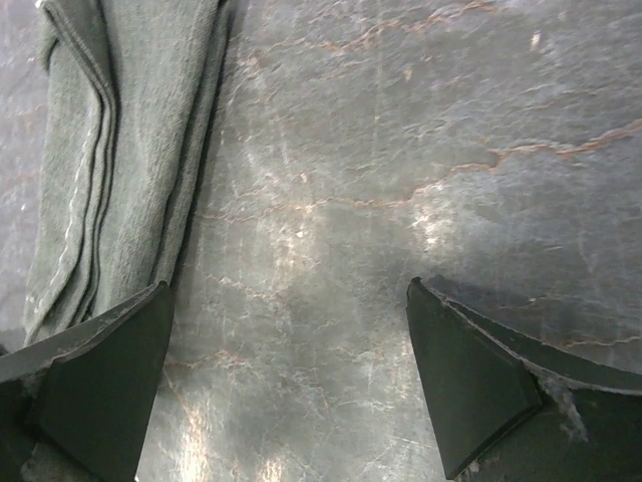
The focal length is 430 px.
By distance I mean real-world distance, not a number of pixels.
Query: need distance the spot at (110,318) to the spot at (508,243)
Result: About 4.6 inches.
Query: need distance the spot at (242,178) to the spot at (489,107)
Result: About 4.5 inches.
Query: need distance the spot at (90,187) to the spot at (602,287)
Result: About 11.0 inches.
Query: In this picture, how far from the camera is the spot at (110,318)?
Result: Its depth is about 4.1 inches.
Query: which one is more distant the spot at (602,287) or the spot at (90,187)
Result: The spot at (90,187) lies farther out.
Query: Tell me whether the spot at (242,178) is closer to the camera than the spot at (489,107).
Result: no
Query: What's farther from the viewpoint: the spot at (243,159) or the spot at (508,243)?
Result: The spot at (243,159), by depth.
